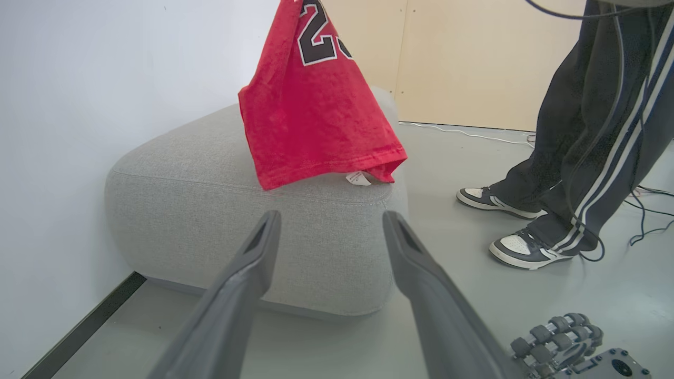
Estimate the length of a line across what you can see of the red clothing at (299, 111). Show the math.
Actual size ~ 16.4 cm
Opposite edges: (247, 141), (362, 76)
Size in pixels = sqrt((362 - 247)**2 + (141 - 76)**2) = 132 px
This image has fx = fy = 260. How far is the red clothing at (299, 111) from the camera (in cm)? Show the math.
Depth = focal length * actual size / size in pixels = 260 * 16.4 / 132 = 32.3 cm
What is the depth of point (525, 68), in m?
1.763
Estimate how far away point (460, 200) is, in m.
1.044
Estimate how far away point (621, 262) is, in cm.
74.0
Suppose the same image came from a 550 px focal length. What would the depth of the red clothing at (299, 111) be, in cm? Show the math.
Depth = focal length * actual size / size in pixels = 550 * 16.4 / 132 = 68.3 cm
